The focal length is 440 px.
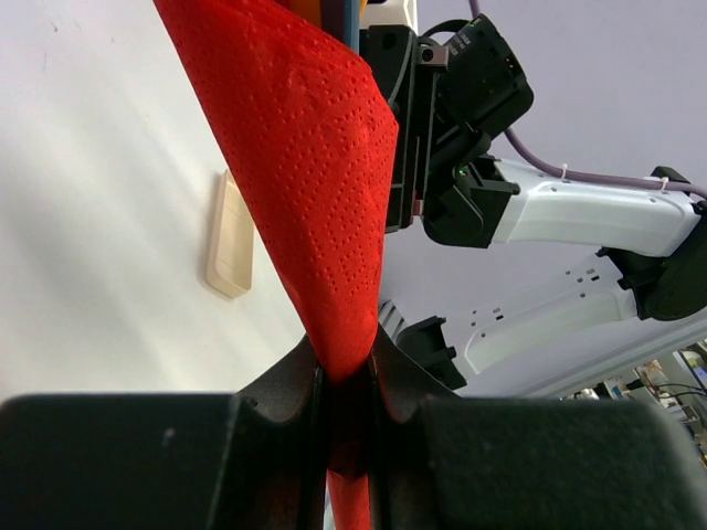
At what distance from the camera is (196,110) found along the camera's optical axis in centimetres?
62.7

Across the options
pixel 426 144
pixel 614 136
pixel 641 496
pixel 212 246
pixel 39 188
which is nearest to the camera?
pixel 641 496

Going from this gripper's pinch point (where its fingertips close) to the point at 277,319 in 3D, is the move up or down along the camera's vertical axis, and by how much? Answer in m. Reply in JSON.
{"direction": "down", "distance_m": 0.044}

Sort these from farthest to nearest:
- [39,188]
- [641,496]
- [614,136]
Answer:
1. [614,136]
2. [39,188]
3. [641,496]

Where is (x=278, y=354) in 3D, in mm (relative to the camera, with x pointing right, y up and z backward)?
(-84, -98, -484)

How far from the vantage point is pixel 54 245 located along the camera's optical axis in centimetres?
33.0

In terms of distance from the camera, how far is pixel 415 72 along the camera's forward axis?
0.232m

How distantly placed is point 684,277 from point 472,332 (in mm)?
201

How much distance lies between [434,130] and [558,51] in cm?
50.0

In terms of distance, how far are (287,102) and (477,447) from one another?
0.207 ft

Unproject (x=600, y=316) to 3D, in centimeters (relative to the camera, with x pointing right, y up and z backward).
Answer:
(25.1, -5.0, -43.9)

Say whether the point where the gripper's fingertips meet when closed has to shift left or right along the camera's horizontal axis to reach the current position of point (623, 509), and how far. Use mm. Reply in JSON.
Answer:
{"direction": "right", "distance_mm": 22}

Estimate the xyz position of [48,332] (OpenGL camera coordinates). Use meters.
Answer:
(-0.208, -0.044, -0.291)

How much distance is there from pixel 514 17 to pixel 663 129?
285mm

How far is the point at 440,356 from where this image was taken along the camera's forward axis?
1.575 ft

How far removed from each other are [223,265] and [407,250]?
16.80 inches

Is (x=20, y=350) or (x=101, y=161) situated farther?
(x=101, y=161)

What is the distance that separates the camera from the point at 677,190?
1.256 ft

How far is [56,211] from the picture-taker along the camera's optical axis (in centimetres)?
34.6

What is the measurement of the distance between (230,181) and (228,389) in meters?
0.296

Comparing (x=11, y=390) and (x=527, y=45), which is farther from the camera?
(x=527, y=45)

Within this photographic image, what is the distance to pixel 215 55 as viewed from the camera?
0.236 ft

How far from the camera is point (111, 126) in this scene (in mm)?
454

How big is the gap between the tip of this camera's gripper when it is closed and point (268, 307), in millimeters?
381

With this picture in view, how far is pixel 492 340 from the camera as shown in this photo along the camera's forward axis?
1.538ft

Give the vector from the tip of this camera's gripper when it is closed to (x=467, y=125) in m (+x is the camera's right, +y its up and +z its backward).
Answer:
(0.082, 0.117, -0.150)
